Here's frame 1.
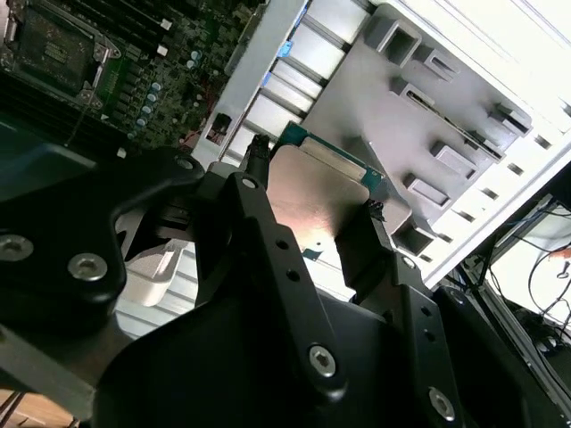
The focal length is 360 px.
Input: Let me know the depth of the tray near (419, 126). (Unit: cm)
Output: 38.6
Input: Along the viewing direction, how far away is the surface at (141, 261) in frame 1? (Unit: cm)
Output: 27.1
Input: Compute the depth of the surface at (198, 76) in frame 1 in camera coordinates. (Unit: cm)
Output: 33.9
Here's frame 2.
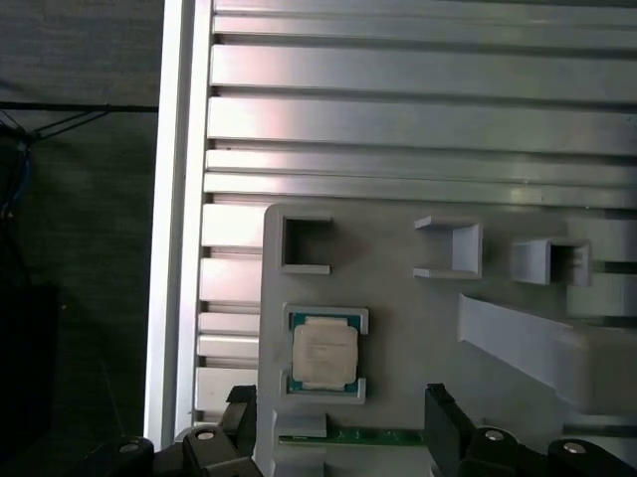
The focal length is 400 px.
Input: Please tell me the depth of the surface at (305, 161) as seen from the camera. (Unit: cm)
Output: 29.2
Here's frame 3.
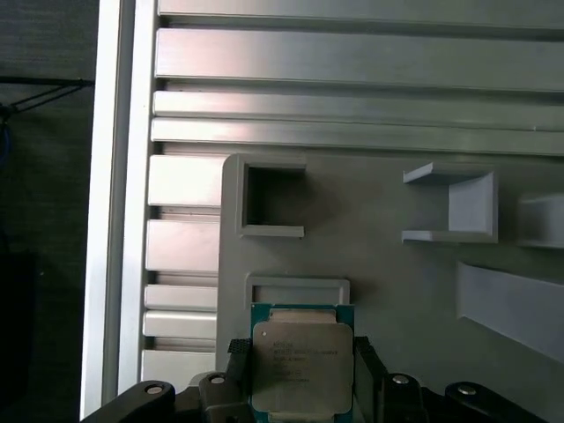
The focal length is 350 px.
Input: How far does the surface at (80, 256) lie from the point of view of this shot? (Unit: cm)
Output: 106.0
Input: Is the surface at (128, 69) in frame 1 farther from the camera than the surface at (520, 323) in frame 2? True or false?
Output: True
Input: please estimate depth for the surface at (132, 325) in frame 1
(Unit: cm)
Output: 55.1
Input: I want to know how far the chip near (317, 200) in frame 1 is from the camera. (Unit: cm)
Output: 14.3
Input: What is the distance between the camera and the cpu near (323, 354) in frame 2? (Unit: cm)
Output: 26.6
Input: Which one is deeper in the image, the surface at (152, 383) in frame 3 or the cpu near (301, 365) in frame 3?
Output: cpu near (301, 365) in frame 3
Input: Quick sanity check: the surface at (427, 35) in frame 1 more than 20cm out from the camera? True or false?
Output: True
